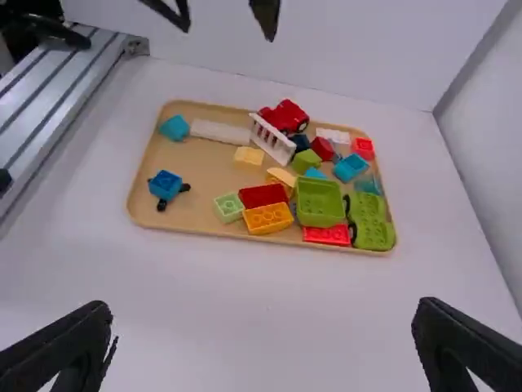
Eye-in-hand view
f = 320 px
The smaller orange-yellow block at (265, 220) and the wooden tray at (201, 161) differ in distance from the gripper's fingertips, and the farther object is the wooden tray.
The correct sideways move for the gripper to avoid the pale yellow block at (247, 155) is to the right.
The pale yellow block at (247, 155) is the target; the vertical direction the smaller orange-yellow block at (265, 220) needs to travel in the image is up.
